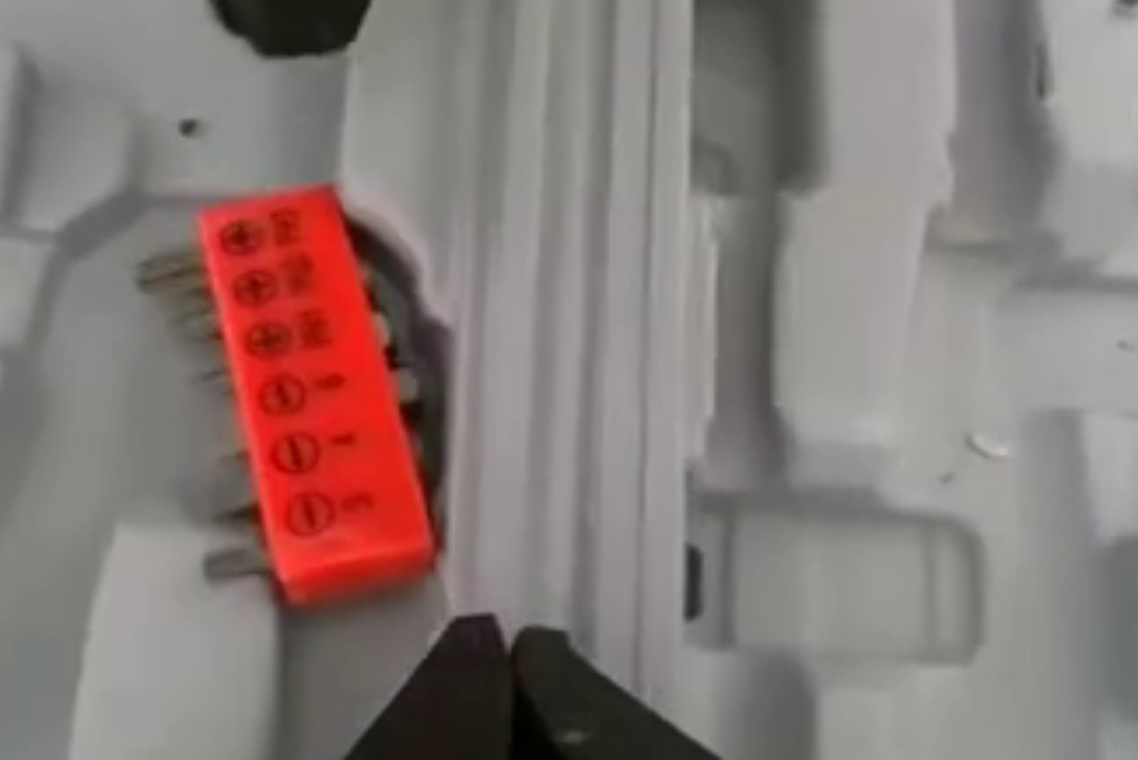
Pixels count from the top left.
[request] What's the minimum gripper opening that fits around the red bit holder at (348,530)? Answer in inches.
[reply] about 0.7 in
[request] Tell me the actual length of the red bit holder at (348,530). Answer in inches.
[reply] about 1.9 in
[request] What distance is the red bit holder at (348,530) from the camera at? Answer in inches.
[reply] about 4.8 in
